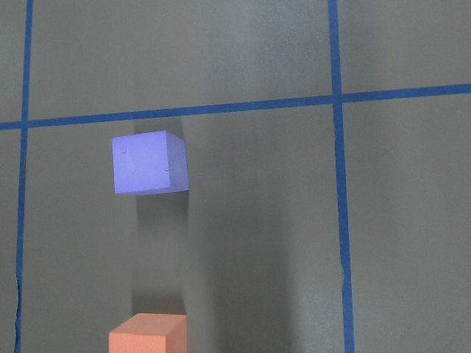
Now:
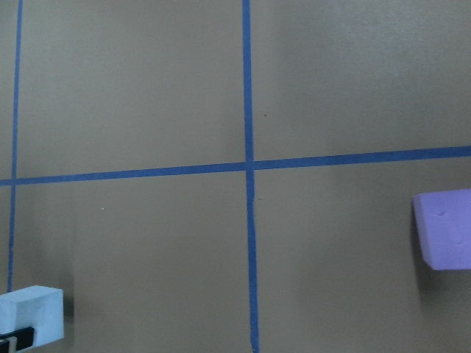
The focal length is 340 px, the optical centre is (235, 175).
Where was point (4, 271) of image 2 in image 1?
out of view
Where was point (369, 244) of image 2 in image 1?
hidden
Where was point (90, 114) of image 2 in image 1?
out of view
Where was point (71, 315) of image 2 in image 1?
out of view
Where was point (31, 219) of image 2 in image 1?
out of view
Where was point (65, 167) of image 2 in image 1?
out of view
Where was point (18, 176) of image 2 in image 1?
out of view
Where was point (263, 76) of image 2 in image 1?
[57, 46]
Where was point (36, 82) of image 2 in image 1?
out of view
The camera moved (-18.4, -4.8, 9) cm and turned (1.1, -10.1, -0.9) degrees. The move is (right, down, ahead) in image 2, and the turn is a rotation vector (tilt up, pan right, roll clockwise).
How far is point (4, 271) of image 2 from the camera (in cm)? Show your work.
Same point in image 1: out of view, so can't triangulate
Estimated depth ≈ 51.1 cm
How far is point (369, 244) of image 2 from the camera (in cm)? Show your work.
Same point in image 1: hidden, so can't triangulate
Estimated depth ≈ 34.0 cm
